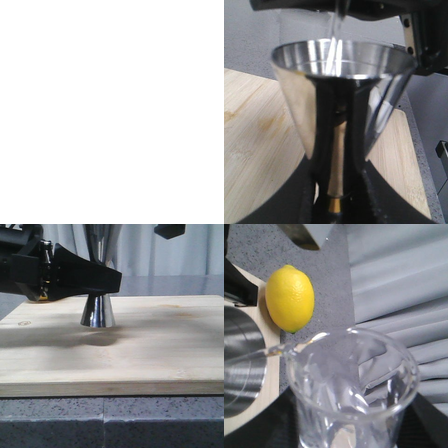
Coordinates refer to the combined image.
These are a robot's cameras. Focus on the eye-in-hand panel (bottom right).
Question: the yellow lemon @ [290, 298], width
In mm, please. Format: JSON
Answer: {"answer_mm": 65}

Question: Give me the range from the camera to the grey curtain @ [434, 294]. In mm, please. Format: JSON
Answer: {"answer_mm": 590}

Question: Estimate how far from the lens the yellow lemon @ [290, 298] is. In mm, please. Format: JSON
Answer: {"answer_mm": 280}

